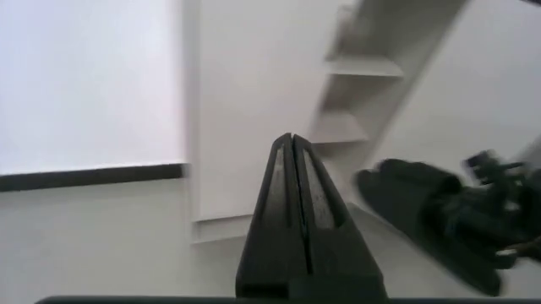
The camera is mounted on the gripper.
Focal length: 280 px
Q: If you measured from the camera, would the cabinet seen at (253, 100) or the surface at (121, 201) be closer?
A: cabinet seen at (253, 100)
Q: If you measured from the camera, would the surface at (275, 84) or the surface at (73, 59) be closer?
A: surface at (275, 84)
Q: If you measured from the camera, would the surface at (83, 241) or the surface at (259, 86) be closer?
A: surface at (259, 86)
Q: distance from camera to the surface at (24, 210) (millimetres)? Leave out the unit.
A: 841
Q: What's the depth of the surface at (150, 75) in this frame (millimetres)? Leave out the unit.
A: 738
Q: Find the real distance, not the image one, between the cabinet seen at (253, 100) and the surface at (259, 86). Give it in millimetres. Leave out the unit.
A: 32
